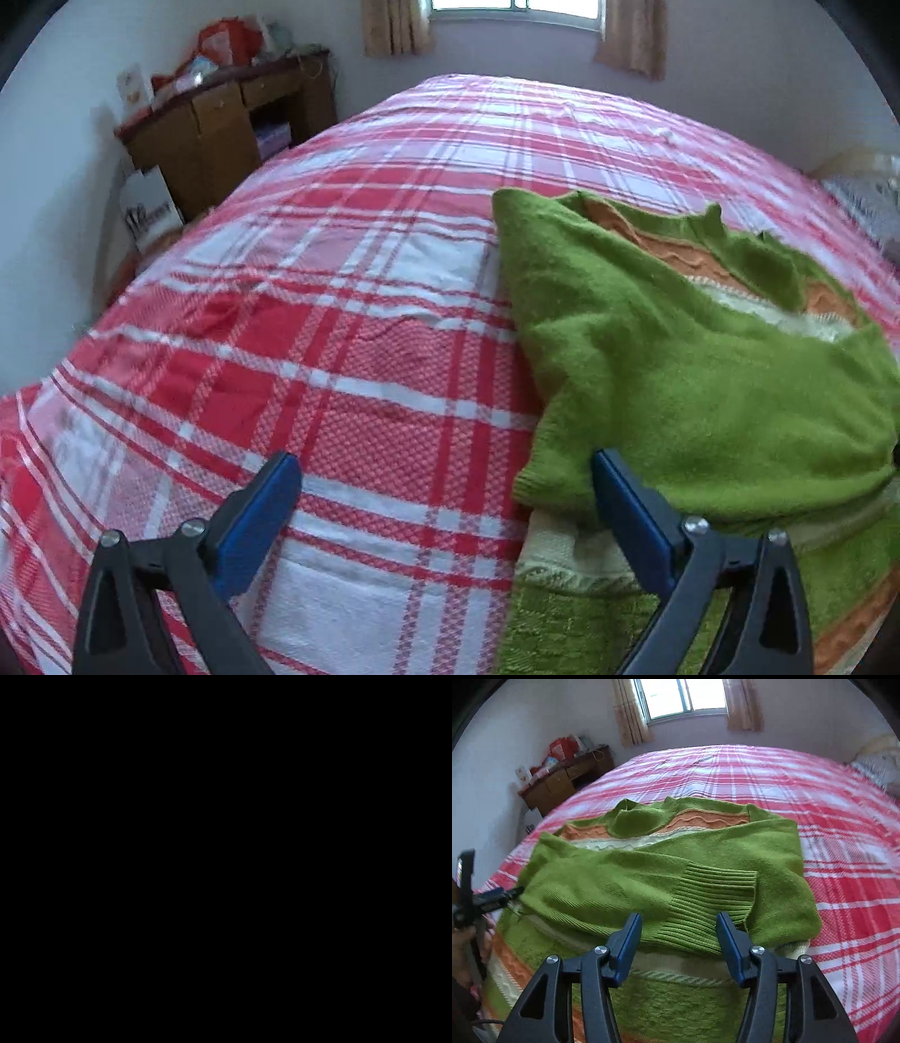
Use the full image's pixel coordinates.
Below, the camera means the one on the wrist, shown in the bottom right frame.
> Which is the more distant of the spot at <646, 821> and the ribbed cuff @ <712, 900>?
the spot at <646, 821>
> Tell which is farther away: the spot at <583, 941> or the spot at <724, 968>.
the spot at <583, 941>
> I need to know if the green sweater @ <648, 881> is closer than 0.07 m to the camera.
no
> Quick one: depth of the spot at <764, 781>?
approximately 0.315 m
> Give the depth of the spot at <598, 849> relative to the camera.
approximately 0.232 m
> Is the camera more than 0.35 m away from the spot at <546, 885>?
no
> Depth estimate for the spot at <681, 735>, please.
approximately 1.502 m
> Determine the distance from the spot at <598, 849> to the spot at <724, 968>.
approximately 0.221 m
